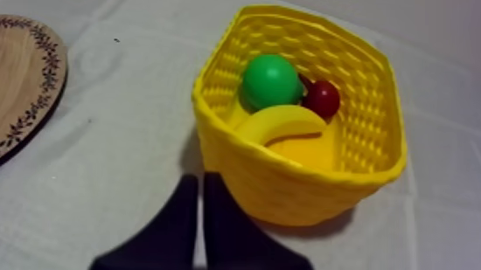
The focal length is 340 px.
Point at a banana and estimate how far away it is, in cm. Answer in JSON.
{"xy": [281, 121], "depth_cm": 34.8}
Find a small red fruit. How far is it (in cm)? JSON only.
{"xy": [322, 99], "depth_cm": 37.3}
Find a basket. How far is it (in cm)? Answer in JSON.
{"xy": [291, 192], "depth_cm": 23.5}
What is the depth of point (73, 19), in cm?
47.1
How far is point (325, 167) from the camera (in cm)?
34.9
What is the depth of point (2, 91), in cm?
34.3
